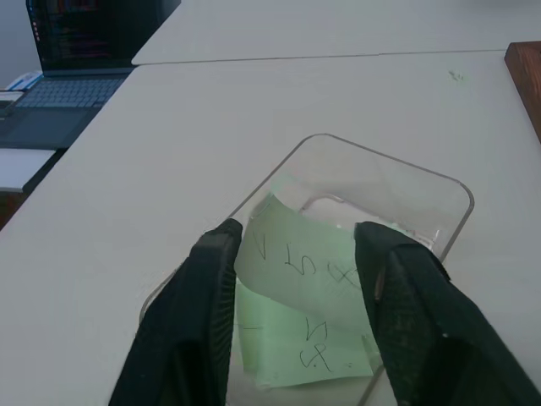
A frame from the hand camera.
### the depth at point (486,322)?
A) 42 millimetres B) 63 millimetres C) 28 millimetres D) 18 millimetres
B) 63 millimetres

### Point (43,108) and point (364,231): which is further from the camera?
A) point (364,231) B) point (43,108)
B) point (43,108)

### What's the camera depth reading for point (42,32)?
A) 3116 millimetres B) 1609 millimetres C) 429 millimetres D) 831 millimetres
D) 831 millimetres

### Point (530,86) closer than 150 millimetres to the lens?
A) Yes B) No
B) No

